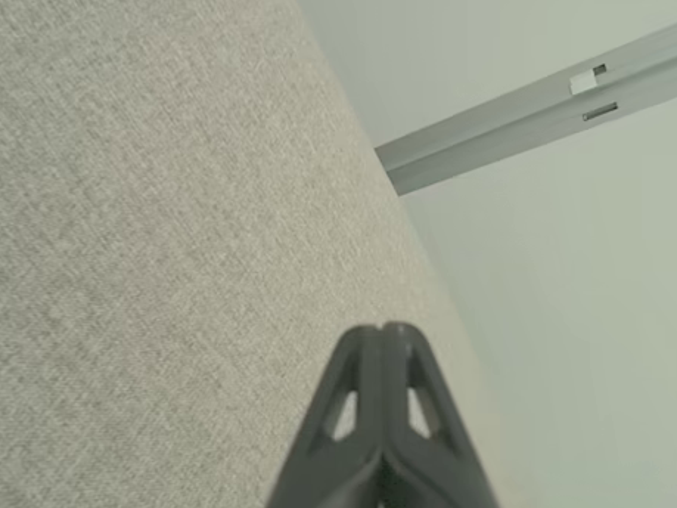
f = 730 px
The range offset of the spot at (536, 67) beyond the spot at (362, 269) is 14.3 inches.
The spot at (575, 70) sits 28.0 inches from the camera.
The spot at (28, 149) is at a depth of 7.5 inches.
